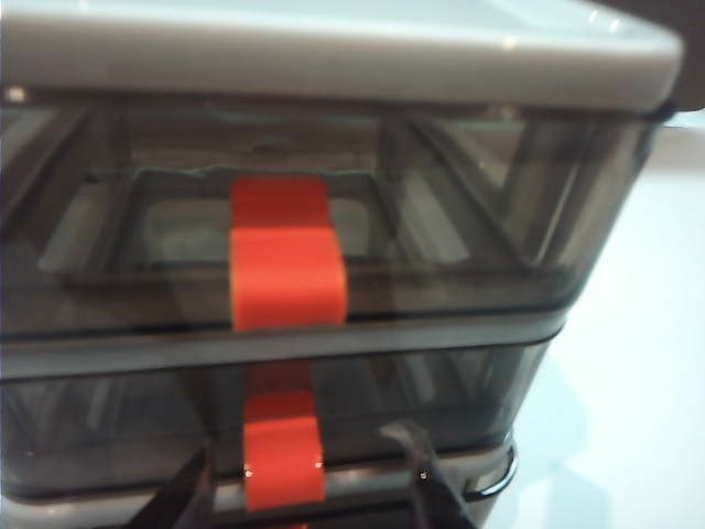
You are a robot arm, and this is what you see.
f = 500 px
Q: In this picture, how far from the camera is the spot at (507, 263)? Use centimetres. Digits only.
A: 9.7
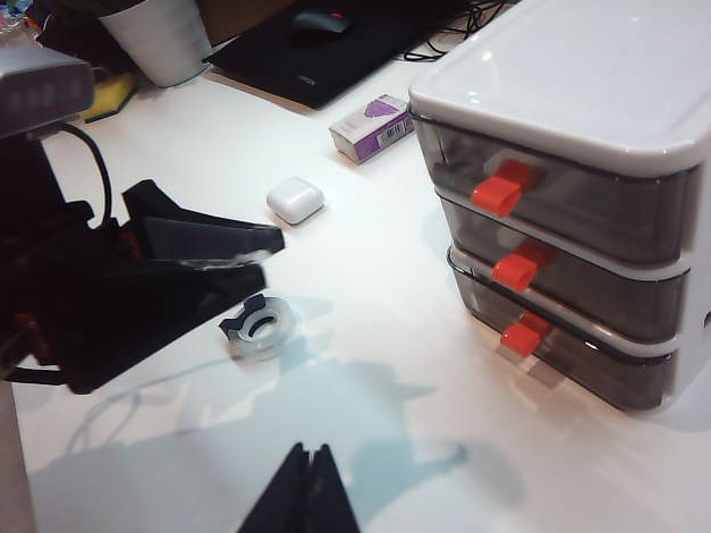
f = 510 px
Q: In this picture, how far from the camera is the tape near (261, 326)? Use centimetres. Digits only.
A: 39.6
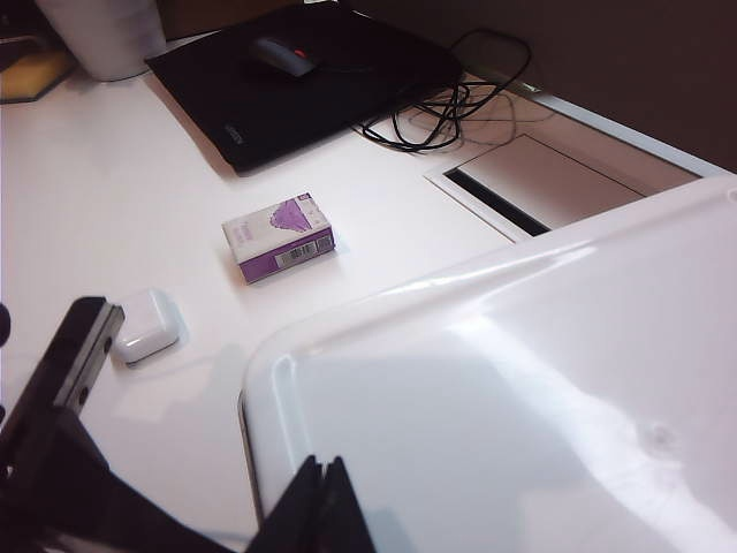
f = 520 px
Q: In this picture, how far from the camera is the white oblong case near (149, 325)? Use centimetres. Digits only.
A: 36.0
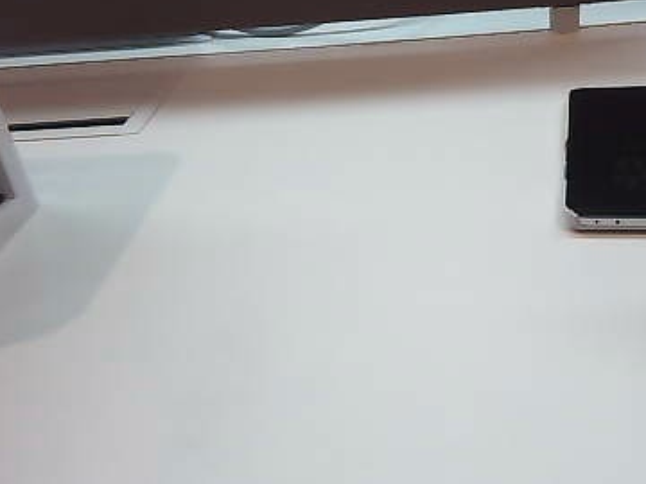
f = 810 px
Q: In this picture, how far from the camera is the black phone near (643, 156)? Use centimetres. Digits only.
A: 42.5
